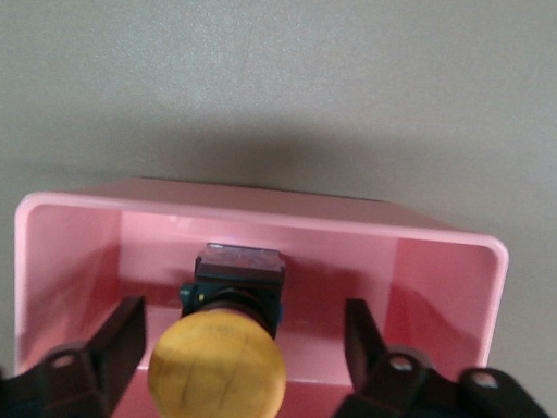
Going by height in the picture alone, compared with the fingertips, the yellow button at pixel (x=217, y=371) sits lower.
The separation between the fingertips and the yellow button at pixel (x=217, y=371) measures 53 mm.
